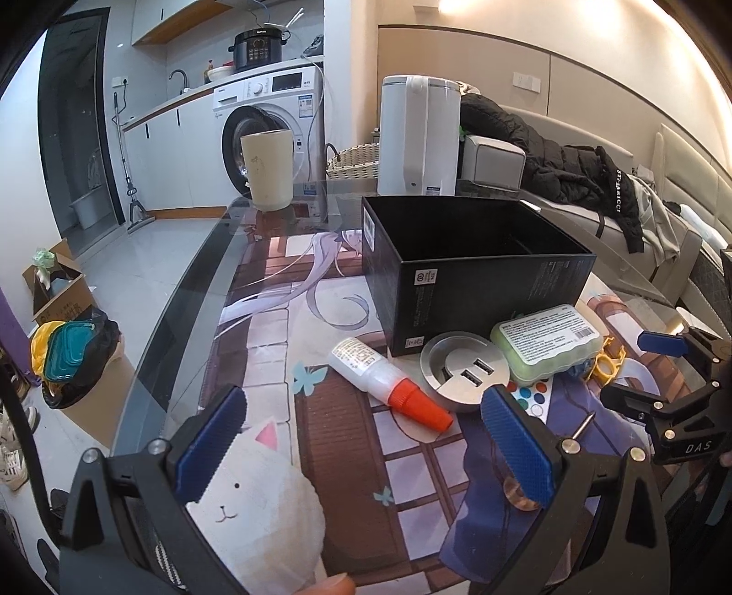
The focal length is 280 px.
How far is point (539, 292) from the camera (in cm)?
18.5
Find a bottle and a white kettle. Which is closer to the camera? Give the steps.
Bottle: pixel (354, 360), depth ≈ 16.4 cm
White kettle: pixel (420, 108), depth ≈ 30.6 cm
Comparison: 16.4 < 30.6
Closer to the camera: bottle
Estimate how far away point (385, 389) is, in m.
0.15
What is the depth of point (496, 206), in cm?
26.1
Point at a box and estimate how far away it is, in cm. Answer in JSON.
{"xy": [446, 263], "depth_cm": 15.1}
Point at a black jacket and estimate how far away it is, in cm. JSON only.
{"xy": [583, 176], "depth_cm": 82.0}
